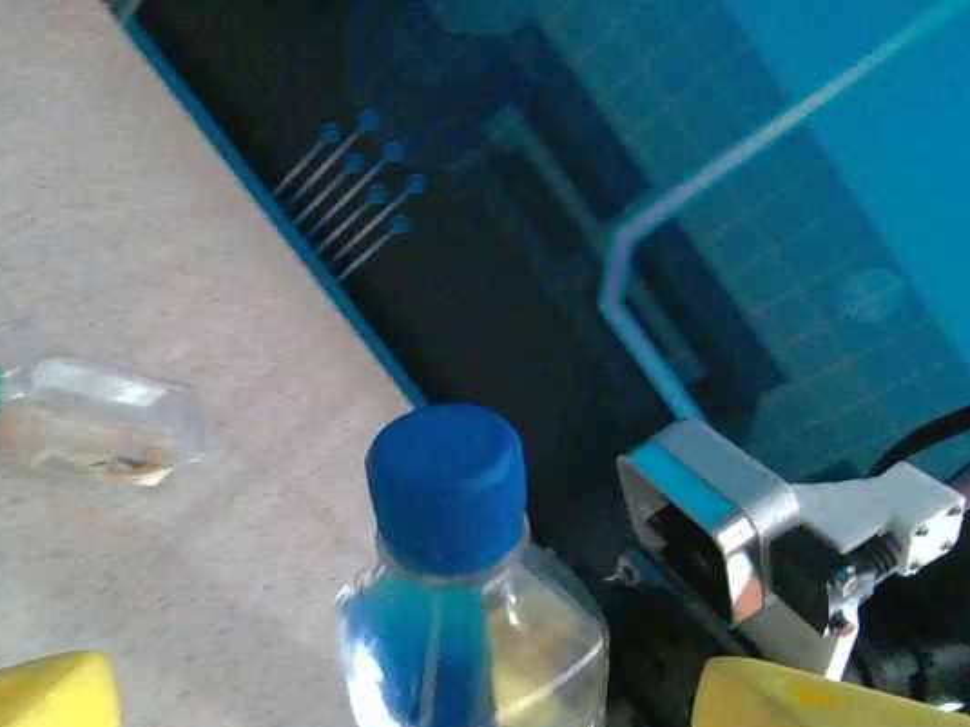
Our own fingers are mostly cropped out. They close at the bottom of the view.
Q: How far past the fingertips, in the pointing direction, is the blue-capped bottle @ x=472, y=653?
A: 0.037 m
Q: Follow the gripper's pointing line: does it get within 0.021 m of the blue-capped bottle @ x=472, y=653? (Y/N)
A: N
